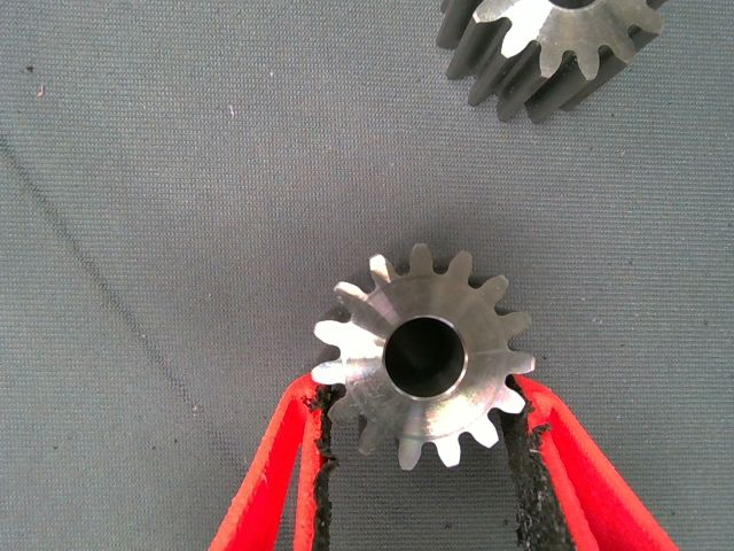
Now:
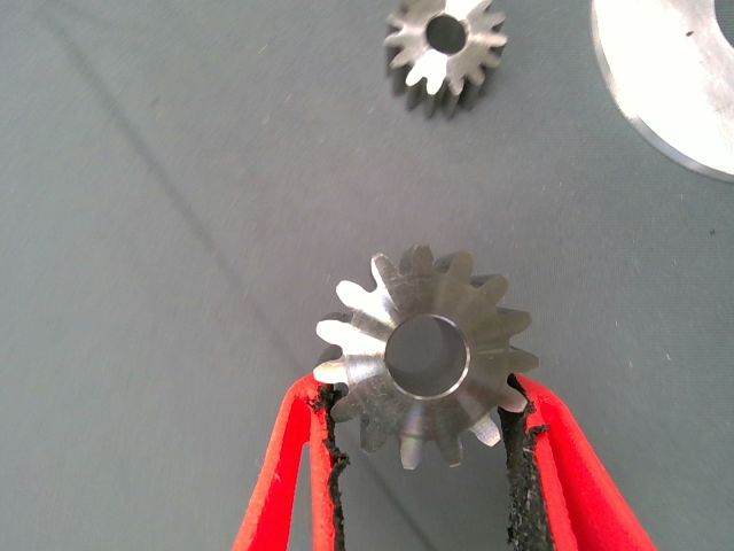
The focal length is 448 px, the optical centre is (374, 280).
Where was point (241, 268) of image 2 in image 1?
[185, 364]
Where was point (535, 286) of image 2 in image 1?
[660, 394]
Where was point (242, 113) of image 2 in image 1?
[189, 95]
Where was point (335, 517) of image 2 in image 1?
on the gripper
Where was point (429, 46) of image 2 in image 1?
out of view
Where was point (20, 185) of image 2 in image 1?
out of view
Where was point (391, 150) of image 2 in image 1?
[443, 171]
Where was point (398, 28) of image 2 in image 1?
out of view
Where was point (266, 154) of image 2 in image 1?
[231, 168]
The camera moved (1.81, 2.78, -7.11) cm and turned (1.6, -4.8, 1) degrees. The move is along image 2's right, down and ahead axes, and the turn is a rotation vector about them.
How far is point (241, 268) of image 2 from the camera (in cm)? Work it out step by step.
Same point in image 1: (185, 364)
Lens distortion: small
Corrected for the turn = (185, 364) rotated by (-1.6, 4.8, -1) degrees = (228, 377)
Disparity in y = 377 − 268 = 109 px
Pixels from centre = 377 − 280 = 97 px
Depth = (focal length × move down − pixels from centre × move ahead) / disparity = (448 × 2.78 − 97 × (-7.11)) / 109 = (1245.44 − (-689.67)) / 109 = 1935.11 / 109 = 17.8 cm
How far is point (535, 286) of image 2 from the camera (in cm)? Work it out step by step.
Same point in image 1: (660, 394)
Lens distortion: small
Corrected for the turn = (660, 394) rotated by (-1.6, 4.8, -1) degrees = (721, 409)
Disparity in x = 721 − 535 = 186 px
Pixels from centre = 721 − 374 = 347 px
Depth = (focal length × move right − pixels from centre × move ahead) / disparity = (448 × 1.81 − 347 × (-7.11)) / 186 = (810.88 − (-2467.17)) / 186 = 3278.05 / 186 = 17.6 cm
